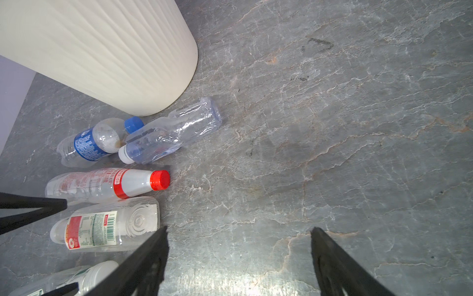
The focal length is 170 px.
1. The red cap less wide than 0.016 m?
No
